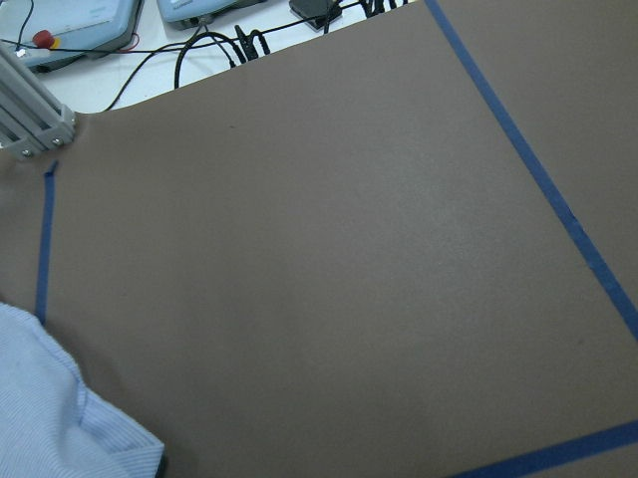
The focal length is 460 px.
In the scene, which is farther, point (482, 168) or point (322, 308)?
point (482, 168)

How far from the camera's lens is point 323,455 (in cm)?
27.3

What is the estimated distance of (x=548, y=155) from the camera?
337 millimetres

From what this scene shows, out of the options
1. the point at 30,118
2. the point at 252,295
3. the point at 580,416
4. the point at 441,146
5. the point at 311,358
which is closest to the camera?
the point at 580,416

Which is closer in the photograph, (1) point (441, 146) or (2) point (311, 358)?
(2) point (311, 358)

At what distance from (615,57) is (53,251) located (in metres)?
0.49

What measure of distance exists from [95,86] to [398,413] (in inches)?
25.34

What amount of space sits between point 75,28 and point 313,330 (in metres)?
0.67

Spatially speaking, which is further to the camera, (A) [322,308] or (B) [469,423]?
(A) [322,308]

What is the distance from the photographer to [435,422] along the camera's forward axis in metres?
0.27

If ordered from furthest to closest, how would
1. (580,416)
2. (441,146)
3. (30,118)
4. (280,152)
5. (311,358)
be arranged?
1. (30,118)
2. (280,152)
3. (441,146)
4. (311,358)
5. (580,416)

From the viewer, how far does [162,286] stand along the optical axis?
1.171 ft

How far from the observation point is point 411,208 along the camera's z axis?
341 millimetres

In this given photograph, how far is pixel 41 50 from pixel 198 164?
1.575 feet

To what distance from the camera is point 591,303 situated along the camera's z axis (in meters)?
0.28

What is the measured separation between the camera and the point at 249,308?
0.33m

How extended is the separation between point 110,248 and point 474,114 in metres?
0.32

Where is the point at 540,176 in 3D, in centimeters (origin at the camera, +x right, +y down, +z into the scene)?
(15.8, -4.4, 33.0)

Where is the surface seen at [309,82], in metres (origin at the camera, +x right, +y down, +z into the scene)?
(-0.010, -0.145, 0.430)

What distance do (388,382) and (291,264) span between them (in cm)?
11.0

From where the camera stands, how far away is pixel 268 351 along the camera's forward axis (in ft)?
1.02

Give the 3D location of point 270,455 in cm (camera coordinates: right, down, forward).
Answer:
(-3.0, 13.3, 28.0)

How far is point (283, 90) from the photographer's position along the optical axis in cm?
43.2
